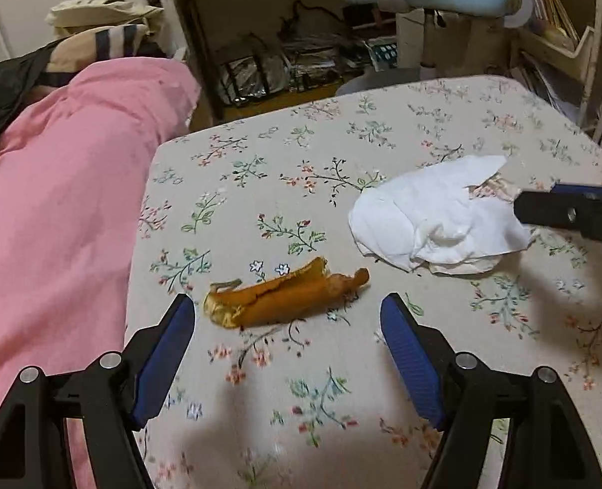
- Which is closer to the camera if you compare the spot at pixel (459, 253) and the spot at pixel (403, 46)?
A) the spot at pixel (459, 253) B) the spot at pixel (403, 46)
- A)
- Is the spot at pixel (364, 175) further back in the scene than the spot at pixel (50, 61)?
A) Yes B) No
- B)
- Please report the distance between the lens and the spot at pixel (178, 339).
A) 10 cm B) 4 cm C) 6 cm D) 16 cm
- A)
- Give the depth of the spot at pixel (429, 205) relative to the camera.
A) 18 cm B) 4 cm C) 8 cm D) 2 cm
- A)
